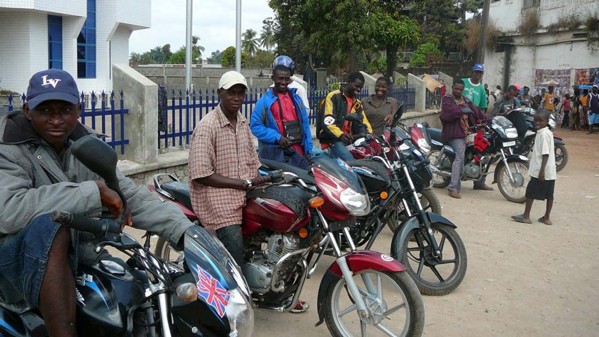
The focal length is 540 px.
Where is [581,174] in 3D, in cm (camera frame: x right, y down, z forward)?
(557, 12, 1059)

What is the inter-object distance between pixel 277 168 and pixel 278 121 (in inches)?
48.8

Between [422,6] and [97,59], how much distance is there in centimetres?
1220

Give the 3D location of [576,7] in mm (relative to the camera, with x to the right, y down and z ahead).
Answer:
(10702, -6222, 20719)

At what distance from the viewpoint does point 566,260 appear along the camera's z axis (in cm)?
548

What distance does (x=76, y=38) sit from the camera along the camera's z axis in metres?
18.9

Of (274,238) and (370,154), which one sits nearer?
(274,238)

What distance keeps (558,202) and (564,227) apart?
1.44 meters

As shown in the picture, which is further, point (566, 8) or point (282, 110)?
point (566, 8)

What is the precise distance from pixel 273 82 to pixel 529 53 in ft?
68.7

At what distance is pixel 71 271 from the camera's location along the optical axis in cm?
183

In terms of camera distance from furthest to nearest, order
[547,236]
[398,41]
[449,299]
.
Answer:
[398,41] → [547,236] → [449,299]

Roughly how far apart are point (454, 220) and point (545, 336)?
3135mm

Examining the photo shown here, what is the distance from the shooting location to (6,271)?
1.82 meters

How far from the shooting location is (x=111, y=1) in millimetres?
20156

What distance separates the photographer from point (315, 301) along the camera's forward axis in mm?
4312

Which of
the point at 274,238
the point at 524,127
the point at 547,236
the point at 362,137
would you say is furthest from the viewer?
the point at 524,127

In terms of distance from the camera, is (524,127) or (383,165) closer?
(383,165)

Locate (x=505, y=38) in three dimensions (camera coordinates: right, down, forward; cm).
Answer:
(920, -579, 2395)

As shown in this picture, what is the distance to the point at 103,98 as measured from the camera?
604cm

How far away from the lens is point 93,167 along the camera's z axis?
5.48 feet

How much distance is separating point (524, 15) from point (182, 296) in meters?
24.3

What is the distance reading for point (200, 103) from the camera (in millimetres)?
7227
